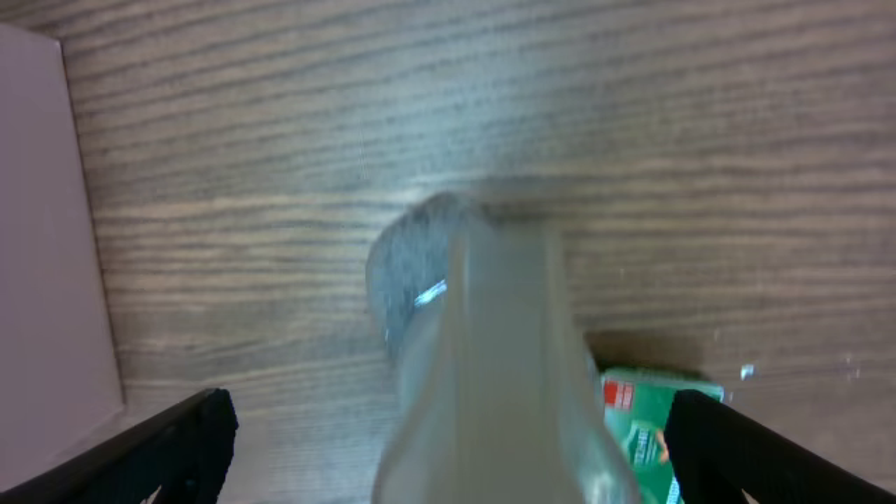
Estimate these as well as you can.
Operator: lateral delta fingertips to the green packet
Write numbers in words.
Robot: Right: eight centimetres.
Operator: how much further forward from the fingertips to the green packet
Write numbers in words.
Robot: Eight centimetres.
